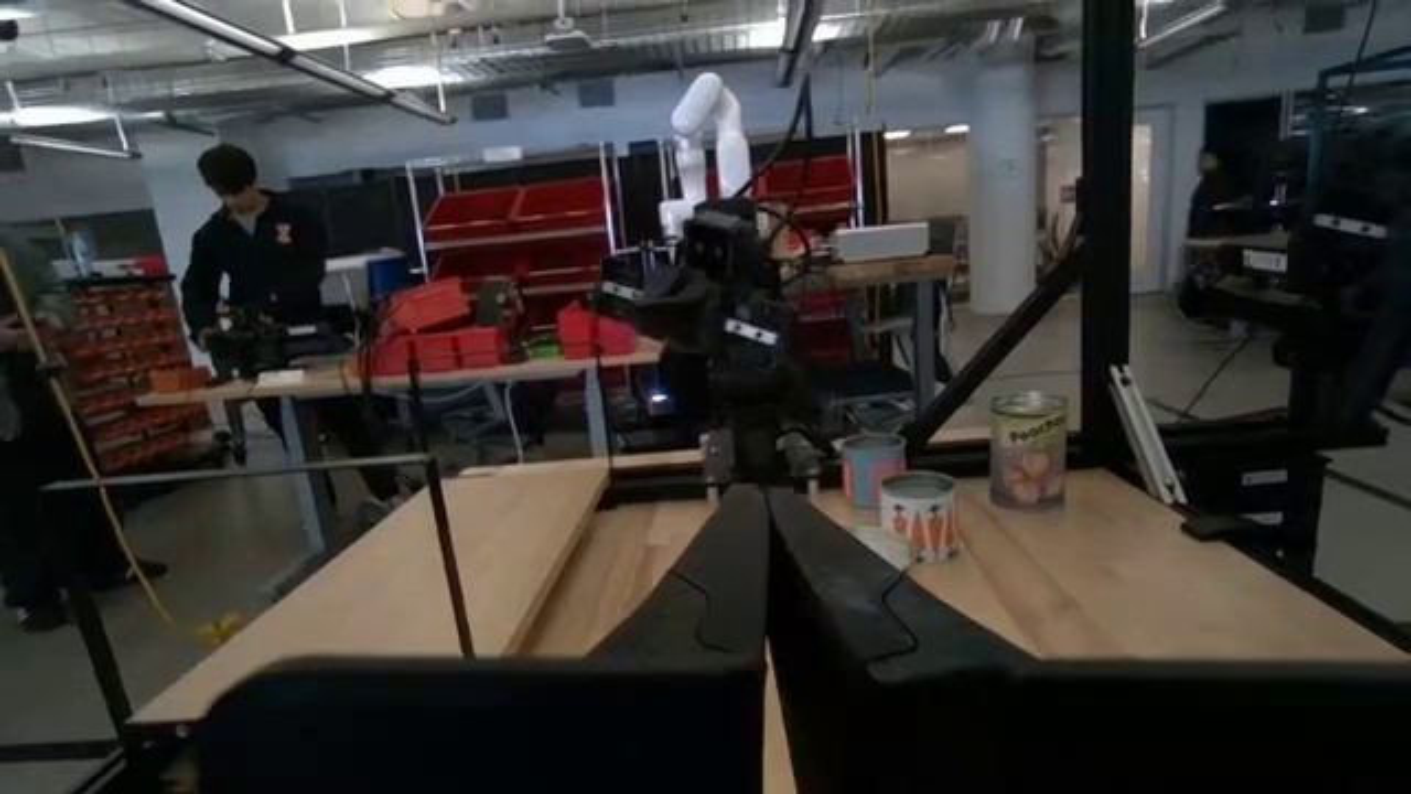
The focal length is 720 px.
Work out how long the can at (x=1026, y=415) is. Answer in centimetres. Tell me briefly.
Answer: It's 11.0 cm long.
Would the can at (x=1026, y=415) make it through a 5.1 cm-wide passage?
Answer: no
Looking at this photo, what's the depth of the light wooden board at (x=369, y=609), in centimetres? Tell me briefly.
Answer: It's 49.7 cm away.
